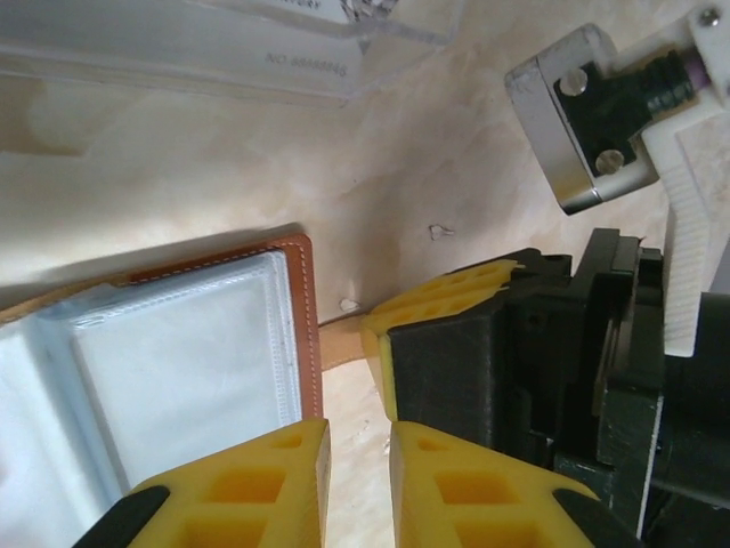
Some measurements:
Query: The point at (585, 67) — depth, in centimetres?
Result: The z-distance from the camera to the point at (585, 67) is 9.8 centimetres.
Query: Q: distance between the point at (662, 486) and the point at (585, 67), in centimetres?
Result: In the real scene, the point at (662, 486) and the point at (585, 67) are separated by 10.6 centimetres, point to point.
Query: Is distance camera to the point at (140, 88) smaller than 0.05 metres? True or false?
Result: false
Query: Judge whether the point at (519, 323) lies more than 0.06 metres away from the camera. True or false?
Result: true
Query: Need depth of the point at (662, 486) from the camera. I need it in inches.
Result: Relative to the camera, the point at (662, 486) sits at a depth of 4.5 inches.
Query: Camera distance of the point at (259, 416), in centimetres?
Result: Relative to the camera, the point at (259, 416) sits at a depth of 15.7 centimetres.
